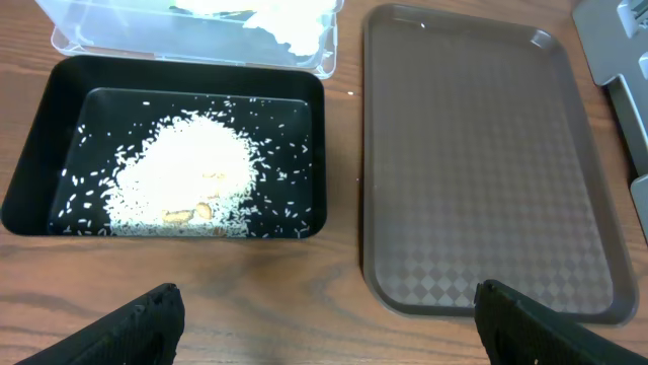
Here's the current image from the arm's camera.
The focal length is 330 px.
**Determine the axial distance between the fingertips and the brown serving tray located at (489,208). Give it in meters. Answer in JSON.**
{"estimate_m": 0.254}

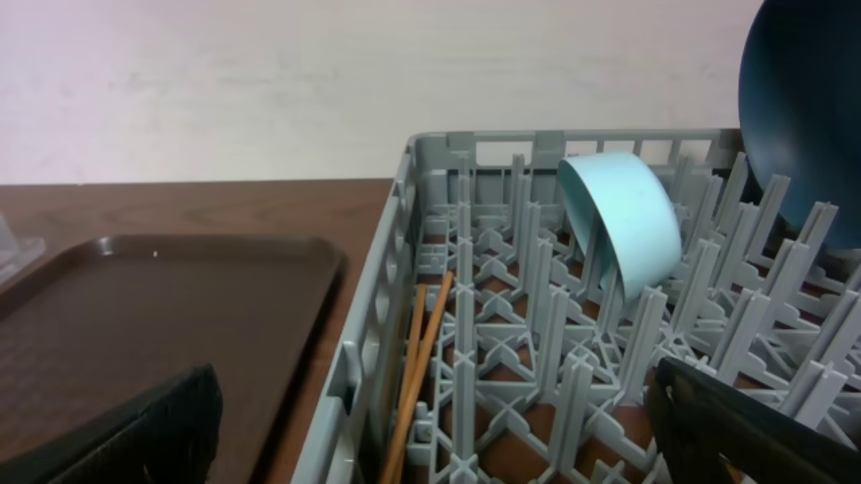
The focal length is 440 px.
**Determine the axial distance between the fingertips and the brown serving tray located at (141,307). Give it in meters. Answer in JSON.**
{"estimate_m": 0.254}

